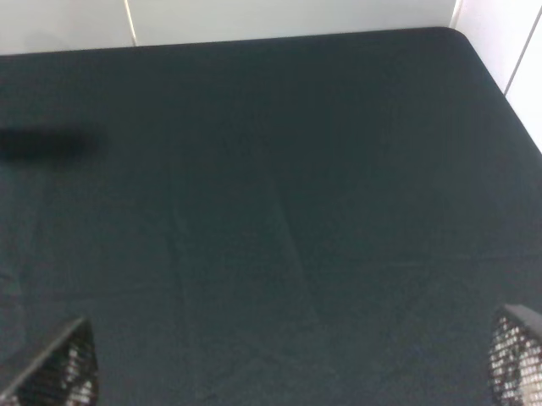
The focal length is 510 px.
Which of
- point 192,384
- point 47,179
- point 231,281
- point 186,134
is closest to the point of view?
point 192,384

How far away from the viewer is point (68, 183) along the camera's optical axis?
0.491 metres

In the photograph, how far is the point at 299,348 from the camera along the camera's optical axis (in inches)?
15.47

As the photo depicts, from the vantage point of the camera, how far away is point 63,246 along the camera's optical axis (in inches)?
17.46

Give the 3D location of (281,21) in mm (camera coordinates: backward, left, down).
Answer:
(-676, -12, -238)

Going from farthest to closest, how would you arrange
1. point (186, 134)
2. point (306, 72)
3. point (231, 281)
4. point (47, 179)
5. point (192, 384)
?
point (306, 72) > point (186, 134) > point (47, 179) > point (231, 281) > point (192, 384)

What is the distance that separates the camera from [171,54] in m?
0.644

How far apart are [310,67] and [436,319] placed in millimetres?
356

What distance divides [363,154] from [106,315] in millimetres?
296

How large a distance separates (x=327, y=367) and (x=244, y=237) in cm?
13.6

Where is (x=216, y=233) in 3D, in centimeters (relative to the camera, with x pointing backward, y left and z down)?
(-46.1, 5.0, 2.7)

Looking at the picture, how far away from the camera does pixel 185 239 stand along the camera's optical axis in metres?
0.455

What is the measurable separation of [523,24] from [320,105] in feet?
0.778

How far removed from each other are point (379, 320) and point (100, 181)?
0.287m

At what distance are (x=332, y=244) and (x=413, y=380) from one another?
131 millimetres

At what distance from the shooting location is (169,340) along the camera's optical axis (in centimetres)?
39.2

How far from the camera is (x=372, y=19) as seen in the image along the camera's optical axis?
0.697 metres

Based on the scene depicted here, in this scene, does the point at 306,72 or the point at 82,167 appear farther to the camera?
the point at 306,72

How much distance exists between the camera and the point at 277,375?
1.241 ft

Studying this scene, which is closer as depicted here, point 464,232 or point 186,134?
point 464,232

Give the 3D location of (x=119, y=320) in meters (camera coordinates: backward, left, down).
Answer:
(-0.401, 0.118, 0.090)

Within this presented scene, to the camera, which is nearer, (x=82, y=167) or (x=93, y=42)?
(x=82, y=167)

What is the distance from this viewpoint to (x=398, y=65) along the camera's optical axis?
65.0 cm
